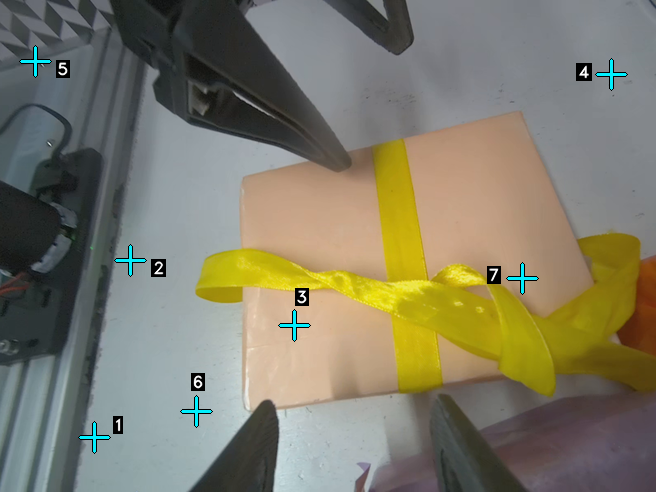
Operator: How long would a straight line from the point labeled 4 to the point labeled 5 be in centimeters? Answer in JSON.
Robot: {"result_cm": 69}
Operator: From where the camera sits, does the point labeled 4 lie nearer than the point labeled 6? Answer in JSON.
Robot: {"result": false}
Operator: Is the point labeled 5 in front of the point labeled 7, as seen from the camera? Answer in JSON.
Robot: {"result": false}
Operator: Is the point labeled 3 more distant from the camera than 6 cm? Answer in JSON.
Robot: {"result": true}
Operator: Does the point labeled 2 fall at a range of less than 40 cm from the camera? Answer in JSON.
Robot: {"result": true}
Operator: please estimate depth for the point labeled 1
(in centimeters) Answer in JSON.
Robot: {"result_cm": 20}
